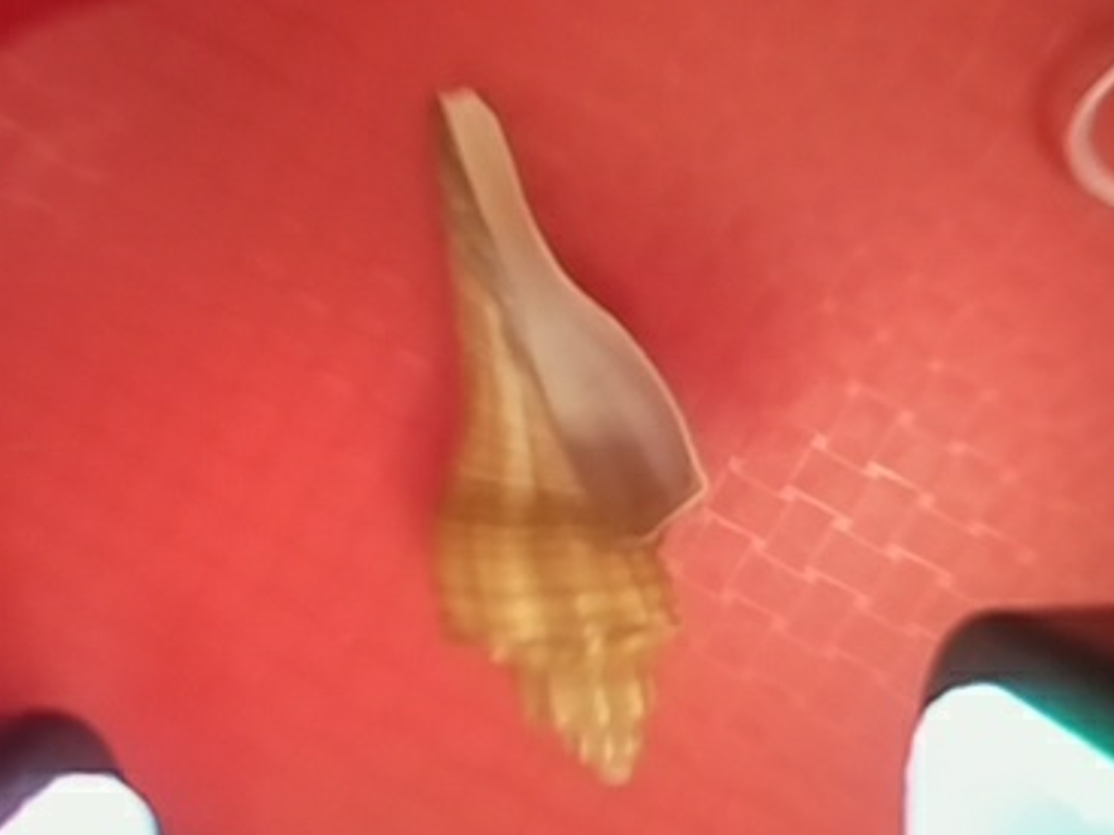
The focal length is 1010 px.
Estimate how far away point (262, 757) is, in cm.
14.0
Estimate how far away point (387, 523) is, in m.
0.135
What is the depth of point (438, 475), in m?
0.134
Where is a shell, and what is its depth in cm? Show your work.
Location: (550, 463)
Endpoints: (456, 437), (687, 437)
Size in pixels = 687 - 456 = 231 px
Actual size: about 2.6 cm
Distance = focal length * actual size / size in pixels = 1010 * 2.6 / 231 = 11.4 cm
